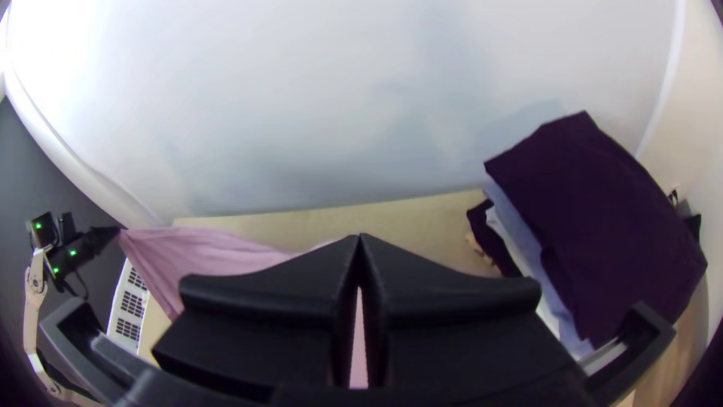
What depth does the camera see point [355, 68] at? (Unit: m) Return JSON. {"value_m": 0.369}
Point [269, 203] is how far from the camera? (Unit: m) Return JSON. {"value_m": 0.702}
Is it point [329, 13] or point [420, 64] that's farther from the camera? Return JSON. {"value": "point [420, 64]"}
In three-dimensional space, how far apart are point [329, 13] and point [557, 30]? (Unit: m) Return JSON. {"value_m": 0.335}
Along the viewing direction, how far away is point [466, 89]? (Unit: m) Return JSON. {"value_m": 0.374}
Need depth of point [568, 280] from the camera. (Unit: m) Return JSON. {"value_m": 0.175}
Is point [557, 30] more than 0.58 m from where the picture was taken? Return JSON. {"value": false}
